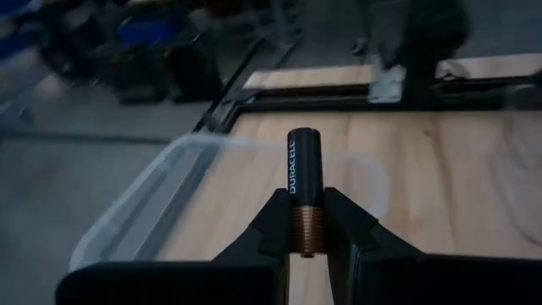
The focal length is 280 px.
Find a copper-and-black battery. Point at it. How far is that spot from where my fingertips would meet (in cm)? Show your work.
Where the fingertips would meet: at (298, 202), depth ≈ 11.0 cm
Copper-and-black battery: at (304, 188), depth ≈ 9.9 cm
Ahead = object depth - fingertip depth = 9.9 - 11.0 = -1.1 cm
Right of the fingertips ≈ 0.1 cm
Down from the fingertips ≈ -0.7 cm
Distance = √(ahead² + right² + down²) = √((-1.1)² + 0.1² + (-0.7)²) = 1.3 cm
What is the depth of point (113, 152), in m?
2.215
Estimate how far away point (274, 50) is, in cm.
276.2
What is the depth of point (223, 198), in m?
0.454
